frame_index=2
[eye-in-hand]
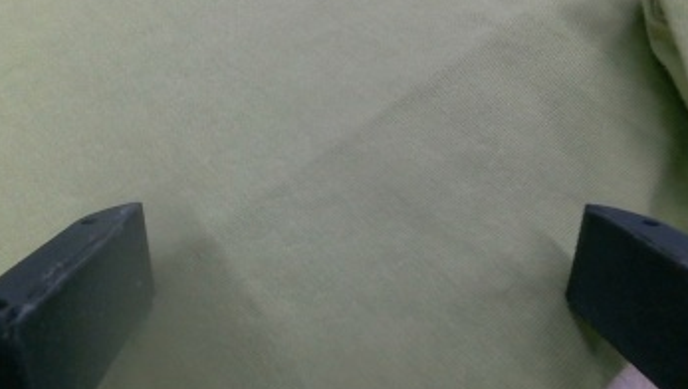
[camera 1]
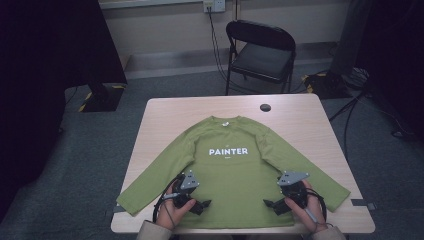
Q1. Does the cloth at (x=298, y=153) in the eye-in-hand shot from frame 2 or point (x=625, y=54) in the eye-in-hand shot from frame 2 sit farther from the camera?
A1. point (x=625, y=54) in the eye-in-hand shot from frame 2

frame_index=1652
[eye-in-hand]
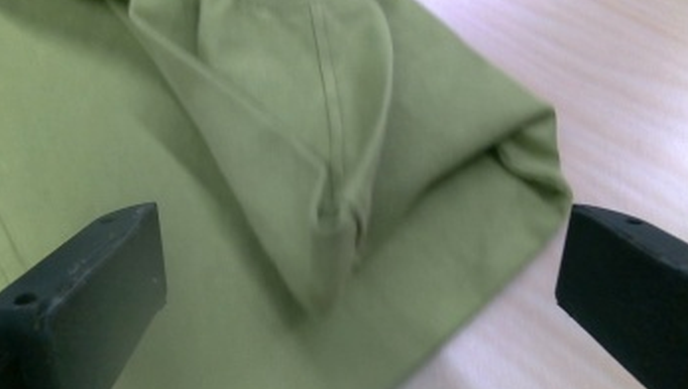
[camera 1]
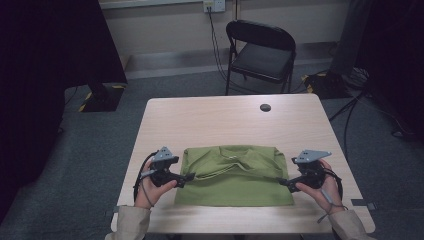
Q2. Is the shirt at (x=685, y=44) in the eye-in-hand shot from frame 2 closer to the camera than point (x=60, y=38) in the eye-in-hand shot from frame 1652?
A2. yes

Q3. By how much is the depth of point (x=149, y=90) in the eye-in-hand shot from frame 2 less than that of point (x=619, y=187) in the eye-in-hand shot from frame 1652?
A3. 67 mm

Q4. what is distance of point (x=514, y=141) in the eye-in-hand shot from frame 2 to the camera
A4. roughly 119 mm

